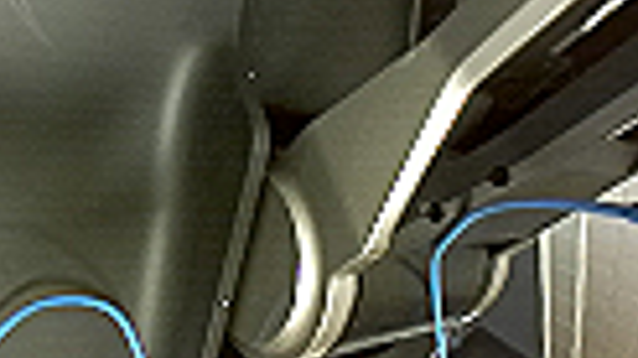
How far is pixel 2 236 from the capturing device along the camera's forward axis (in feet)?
0.679

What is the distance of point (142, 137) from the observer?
0.243 m

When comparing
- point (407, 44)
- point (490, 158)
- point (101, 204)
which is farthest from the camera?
point (407, 44)

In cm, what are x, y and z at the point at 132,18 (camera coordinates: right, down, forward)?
(-9.4, -8.1, 22.8)

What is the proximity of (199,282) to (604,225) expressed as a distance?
133.9cm

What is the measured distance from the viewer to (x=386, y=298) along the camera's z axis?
259mm

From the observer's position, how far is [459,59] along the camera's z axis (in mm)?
203

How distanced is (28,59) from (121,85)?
0.044m

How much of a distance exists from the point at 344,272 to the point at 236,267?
0.218 feet

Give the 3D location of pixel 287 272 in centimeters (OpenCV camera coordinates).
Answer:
(-1.6, 4.8, 23.6)

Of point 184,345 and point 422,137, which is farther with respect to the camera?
point 184,345

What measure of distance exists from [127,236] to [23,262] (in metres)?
0.053

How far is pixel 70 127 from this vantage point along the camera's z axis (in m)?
0.219

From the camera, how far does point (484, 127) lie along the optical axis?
21.9cm

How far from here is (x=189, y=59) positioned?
249 mm

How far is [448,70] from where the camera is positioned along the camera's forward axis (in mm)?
205

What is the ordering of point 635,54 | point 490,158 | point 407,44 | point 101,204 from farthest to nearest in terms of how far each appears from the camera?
point 407,44 → point 101,204 → point 490,158 → point 635,54

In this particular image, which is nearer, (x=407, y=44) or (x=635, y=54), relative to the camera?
(x=635, y=54)

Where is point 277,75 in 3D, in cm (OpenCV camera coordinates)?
(-2.9, -7.1, 32.3)

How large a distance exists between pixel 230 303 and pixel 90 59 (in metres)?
0.155

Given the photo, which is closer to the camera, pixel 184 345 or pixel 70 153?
pixel 70 153

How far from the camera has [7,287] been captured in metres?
0.212

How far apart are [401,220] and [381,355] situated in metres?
0.236
